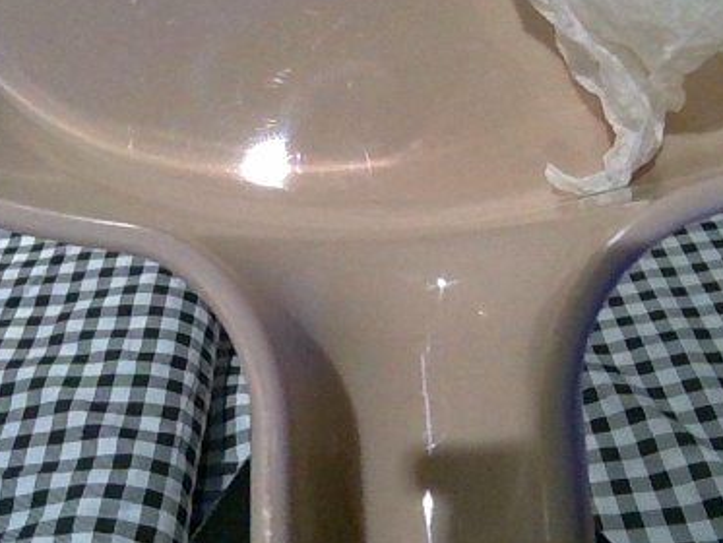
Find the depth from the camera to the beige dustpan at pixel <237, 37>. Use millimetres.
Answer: The z-distance from the camera to the beige dustpan at pixel <237, 37> is 145 millimetres.
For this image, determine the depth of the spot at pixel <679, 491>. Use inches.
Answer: In this image, the depth of the spot at pixel <679, 491> is roughly 16.4 inches.
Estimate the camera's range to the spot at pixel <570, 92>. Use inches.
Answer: The spot at pixel <570, 92> appears at a camera distance of 5.3 inches.
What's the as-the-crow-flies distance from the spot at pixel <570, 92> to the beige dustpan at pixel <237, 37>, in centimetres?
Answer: The spot at pixel <570, 92> and the beige dustpan at pixel <237, 37> are 6.1 centimetres apart.
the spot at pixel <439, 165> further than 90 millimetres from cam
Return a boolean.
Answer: True
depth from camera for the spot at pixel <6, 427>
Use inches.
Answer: In this image, the depth of the spot at pixel <6, 427> is roughly 17.2 inches.
